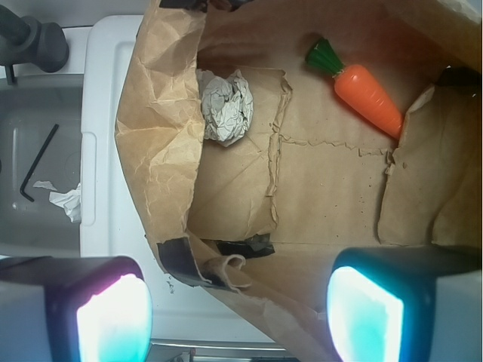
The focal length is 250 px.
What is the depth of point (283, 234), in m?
0.224
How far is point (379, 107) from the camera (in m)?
0.195
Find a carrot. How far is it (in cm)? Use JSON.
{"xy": [367, 93], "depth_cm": 19.0}
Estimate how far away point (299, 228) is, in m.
0.224
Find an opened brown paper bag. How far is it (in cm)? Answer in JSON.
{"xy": [162, 136], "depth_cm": 11.7}
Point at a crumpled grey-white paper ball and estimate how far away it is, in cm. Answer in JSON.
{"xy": [226, 105], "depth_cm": 17.9}
